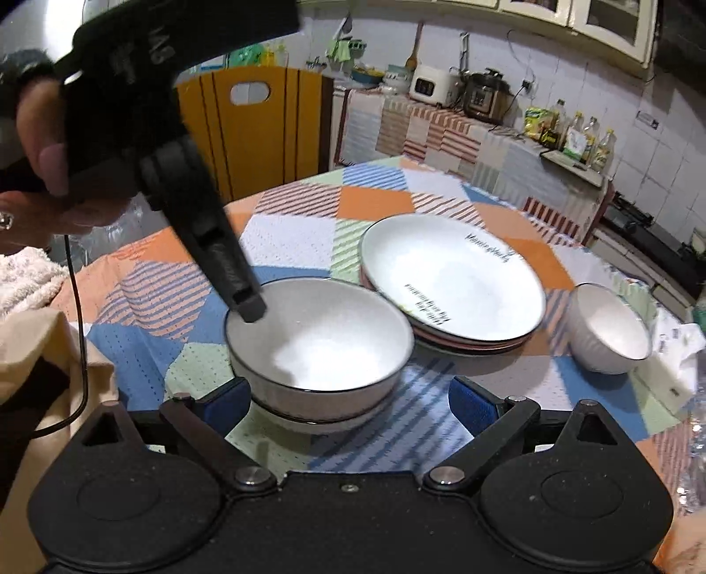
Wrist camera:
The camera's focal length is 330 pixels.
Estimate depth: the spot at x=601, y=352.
25.9cm.
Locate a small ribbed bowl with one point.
x=609, y=328
